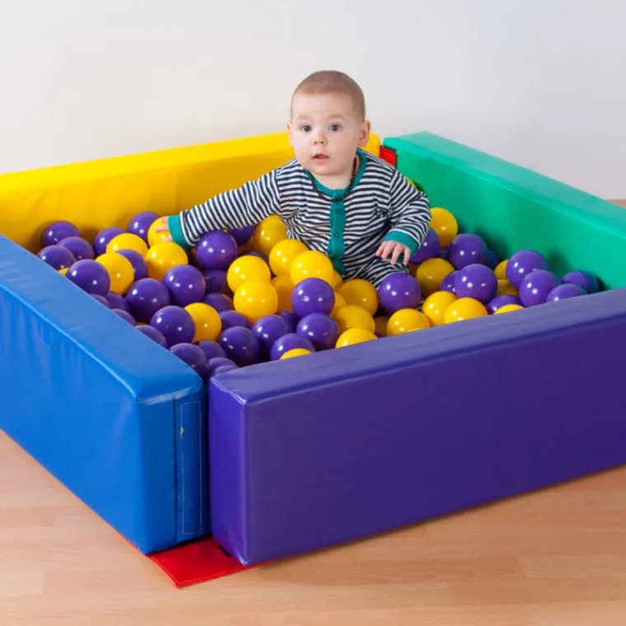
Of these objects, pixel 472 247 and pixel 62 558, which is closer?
pixel 62 558

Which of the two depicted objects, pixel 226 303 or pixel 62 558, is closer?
pixel 62 558

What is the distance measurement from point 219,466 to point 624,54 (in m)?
2.26

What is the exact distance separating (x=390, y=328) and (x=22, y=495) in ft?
2.49

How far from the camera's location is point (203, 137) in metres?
3.38

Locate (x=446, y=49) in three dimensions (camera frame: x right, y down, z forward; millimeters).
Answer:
(385, -762, 3400)

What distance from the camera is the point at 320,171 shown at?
2.39m

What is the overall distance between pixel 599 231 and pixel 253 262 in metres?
0.71

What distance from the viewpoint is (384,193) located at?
97.0 inches

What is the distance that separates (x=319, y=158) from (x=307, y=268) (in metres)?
0.22

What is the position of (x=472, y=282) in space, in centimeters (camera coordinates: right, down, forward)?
(32, -6, 236)

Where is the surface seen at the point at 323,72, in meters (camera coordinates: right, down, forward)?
(0.02, -0.48, 2.32)

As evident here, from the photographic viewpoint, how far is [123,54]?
321 cm

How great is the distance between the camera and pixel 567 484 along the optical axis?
2.02 m

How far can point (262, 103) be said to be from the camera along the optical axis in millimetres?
3346

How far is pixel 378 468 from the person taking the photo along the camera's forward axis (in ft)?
5.89

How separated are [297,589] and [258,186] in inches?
39.3

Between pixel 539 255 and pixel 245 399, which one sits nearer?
pixel 245 399

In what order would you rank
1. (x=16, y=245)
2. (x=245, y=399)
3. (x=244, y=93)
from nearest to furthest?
(x=245, y=399)
(x=16, y=245)
(x=244, y=93)

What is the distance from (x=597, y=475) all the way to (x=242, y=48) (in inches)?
68.2

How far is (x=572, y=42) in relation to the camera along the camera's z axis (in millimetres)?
3445

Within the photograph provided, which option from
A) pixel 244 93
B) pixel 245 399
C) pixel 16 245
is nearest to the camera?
pixel 245 399

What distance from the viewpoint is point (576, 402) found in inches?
76.7
